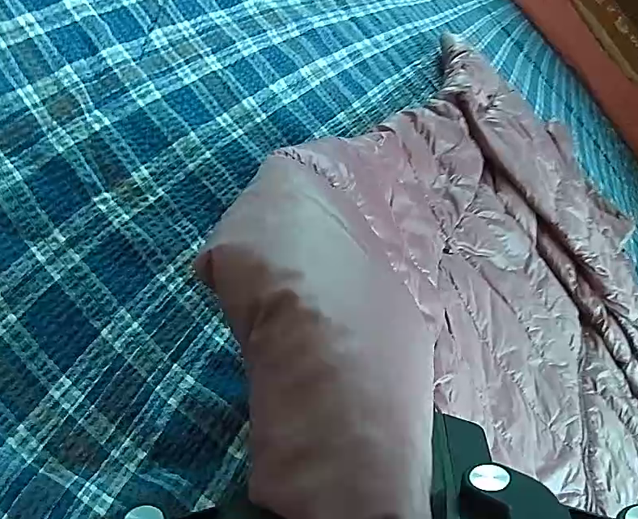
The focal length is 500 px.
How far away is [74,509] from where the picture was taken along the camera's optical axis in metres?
0.128

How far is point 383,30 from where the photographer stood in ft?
1.432

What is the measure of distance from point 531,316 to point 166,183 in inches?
9.78

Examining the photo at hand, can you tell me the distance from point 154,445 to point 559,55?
57.49 inches

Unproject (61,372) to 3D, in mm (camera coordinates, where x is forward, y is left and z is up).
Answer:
(149, 88, -37)

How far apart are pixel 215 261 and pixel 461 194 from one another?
262 millimetres

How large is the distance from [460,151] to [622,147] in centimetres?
114.5

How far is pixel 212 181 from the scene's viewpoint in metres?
0.228

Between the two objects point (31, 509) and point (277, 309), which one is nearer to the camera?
point (277, 309)

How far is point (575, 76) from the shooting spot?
1232 mm

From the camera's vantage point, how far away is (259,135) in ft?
0.856

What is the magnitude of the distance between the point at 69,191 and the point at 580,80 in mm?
1460

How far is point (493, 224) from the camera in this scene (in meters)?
0.336

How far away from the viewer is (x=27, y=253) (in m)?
0.157

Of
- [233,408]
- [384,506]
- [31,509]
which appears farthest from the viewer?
[233,408]

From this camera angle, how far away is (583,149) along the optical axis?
791 mm

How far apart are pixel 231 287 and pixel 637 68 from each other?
165.4 cm

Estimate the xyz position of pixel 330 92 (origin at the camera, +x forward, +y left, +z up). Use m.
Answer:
(0.322, -0.006, 0.112)

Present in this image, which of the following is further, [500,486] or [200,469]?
[200,469]

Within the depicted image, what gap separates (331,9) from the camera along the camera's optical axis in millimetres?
381

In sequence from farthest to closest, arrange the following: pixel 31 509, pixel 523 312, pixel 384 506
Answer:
pixel 523 312 > pixel 31 509 > pixel 384 506

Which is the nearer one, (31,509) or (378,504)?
(378,504)

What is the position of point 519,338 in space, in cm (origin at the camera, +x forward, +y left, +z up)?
(29.5, -12.7, -5.1)
